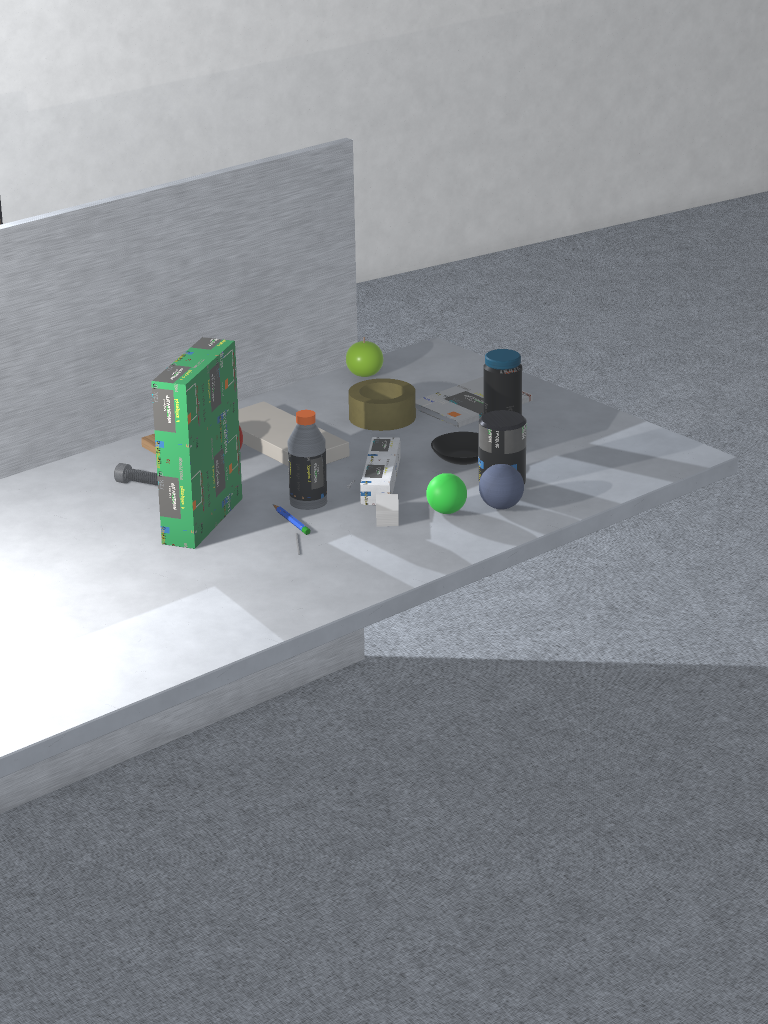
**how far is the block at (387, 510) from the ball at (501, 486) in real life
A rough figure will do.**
approximately 18 centimetres

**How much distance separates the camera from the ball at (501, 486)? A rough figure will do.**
approximately 350 centimetres

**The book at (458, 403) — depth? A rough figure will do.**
approximately 390 centimetres

